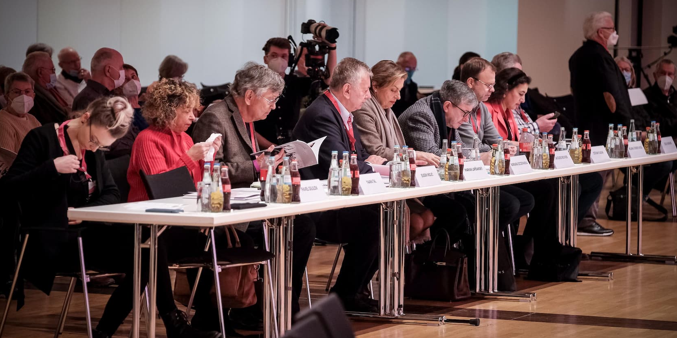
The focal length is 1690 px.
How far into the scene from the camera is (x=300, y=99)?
12.1m

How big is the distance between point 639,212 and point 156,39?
5068 millimetres

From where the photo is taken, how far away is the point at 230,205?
6.11 metres

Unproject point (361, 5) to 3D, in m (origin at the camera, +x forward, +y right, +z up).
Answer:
(19.36, 0.27, 1.87)

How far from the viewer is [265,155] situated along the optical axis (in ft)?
23.7

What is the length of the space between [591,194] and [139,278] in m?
6.12

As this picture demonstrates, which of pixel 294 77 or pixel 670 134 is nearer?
pixel 294 77

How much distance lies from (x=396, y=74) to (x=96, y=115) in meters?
2.90

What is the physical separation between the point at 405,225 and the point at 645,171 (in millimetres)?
6288

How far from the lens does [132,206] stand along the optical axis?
243 inches

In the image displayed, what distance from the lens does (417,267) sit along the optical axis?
9.23m

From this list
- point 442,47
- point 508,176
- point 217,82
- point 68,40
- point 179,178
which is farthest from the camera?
point 442,47

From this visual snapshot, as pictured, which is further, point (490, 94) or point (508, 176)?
point (490, 94)

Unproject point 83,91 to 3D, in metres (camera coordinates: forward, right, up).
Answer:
(10.34, -1.56, 0.48)

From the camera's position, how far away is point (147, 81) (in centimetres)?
1490

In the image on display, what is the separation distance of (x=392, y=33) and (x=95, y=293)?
1100 cm

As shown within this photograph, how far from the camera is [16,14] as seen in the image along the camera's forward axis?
12.5 metres

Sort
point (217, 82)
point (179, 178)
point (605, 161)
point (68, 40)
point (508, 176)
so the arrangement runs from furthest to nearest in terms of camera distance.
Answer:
1. point (217, 82)
2. point (68, 40)
3. point (605, 161)
4. point (508, 176)
5. point (179, 178)

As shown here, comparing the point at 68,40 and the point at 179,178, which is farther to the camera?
the point at 68,40

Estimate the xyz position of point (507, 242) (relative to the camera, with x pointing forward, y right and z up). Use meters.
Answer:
(10.25, 1.03, -0.44)

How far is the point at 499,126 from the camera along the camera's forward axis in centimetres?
1128

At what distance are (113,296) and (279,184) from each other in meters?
0.96

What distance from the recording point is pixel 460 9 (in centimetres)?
2039
